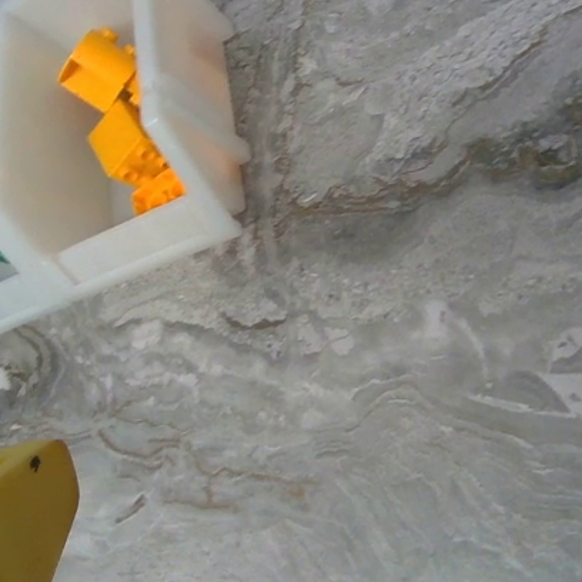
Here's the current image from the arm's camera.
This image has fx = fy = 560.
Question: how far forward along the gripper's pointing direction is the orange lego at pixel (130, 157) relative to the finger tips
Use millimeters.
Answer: Roughly 237 millimetres.

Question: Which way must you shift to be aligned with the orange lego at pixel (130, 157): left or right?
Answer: Easy: left.

